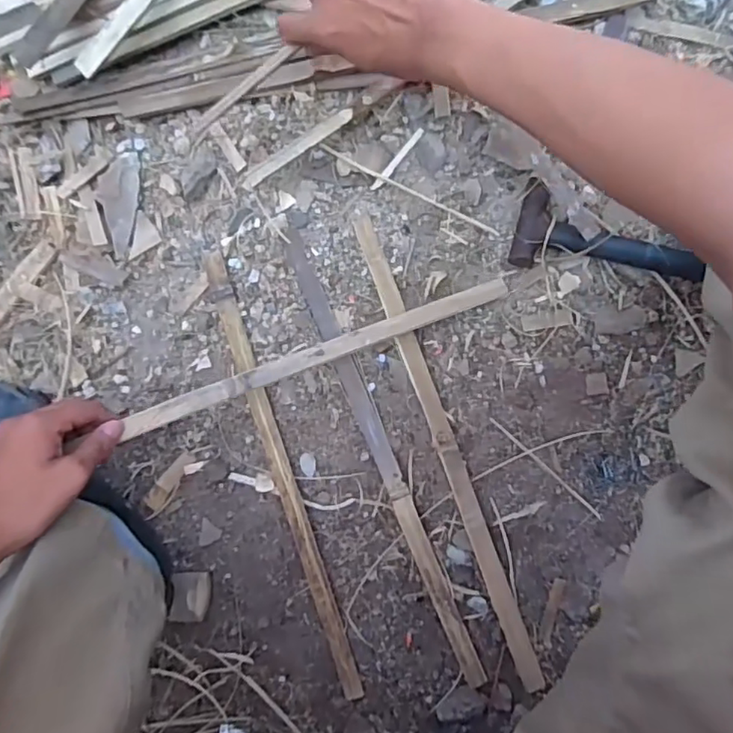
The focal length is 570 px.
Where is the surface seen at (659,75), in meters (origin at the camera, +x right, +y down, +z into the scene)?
(0.142, -0.141, 0.262)

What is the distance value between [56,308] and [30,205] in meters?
0.106

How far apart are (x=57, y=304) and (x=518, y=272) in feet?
1.583

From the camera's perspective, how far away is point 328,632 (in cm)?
62.4

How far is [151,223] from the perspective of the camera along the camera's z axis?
0.621 metres

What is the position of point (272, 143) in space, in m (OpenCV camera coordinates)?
(-0.090, -0.227, 0.587)

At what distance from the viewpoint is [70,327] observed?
627 millimetres

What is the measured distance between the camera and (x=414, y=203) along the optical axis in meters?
0.585

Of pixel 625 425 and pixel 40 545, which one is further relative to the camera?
pixel 625 425

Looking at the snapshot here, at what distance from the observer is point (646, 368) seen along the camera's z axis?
56.8 centimetres

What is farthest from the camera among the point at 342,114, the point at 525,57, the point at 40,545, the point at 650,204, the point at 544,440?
the point at 544,440

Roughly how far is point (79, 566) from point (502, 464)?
0.396 m

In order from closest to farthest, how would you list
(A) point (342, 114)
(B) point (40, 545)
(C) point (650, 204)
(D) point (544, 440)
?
(C) point (650, 204) → (B) point (40, 545) → (A) point (342, 114) → (D) point (544, 440)

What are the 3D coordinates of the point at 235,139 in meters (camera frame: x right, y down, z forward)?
(-0.127, -0.231, 0.591)

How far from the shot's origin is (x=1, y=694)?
356 mm

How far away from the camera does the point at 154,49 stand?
23.85 inches

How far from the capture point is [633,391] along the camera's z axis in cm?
57.0

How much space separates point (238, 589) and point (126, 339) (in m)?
0.295

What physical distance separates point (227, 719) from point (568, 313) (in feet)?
1.855

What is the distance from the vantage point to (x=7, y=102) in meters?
0.613

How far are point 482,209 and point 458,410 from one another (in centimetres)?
21.2

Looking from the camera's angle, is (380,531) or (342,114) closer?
(342,114)
